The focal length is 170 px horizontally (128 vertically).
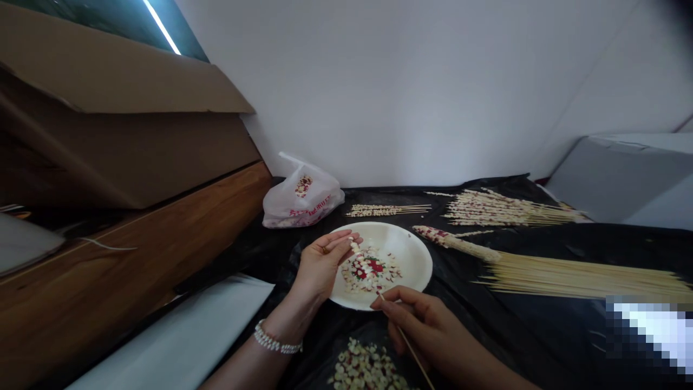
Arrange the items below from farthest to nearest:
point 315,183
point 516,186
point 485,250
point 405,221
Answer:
point 516,186 > point 405,221 > point 315,183 > point 485,250

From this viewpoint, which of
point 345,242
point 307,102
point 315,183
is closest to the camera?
point 345,242

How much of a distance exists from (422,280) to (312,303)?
6.59 inches

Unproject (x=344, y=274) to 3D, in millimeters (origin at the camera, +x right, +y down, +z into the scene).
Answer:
(-16, 204, 336)

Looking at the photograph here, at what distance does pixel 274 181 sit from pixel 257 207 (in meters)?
0.17

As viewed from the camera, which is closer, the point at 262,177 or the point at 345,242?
the point at 345,242

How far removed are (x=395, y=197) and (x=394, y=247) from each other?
10.22 inches

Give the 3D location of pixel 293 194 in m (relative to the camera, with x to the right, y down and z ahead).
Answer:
(-0.144, -0.008, 0.413)

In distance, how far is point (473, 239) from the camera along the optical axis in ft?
1.26

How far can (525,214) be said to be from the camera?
423 mm

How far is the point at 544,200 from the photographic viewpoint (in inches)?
18.76

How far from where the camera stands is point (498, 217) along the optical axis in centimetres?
43.5

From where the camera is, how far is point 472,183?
598 millimetres

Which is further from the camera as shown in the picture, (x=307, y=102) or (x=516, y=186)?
(x=307, y=102)

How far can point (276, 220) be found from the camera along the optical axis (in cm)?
46.9

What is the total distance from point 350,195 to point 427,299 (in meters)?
0.48

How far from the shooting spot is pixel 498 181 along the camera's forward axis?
1.886ft

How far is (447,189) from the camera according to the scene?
0.61 meters

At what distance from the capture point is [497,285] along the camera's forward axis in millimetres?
286

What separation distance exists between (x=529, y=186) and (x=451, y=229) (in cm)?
33.3

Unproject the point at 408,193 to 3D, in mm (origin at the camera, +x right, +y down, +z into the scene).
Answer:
(204, -20, 615)

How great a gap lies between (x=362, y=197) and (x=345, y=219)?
0.14 metres
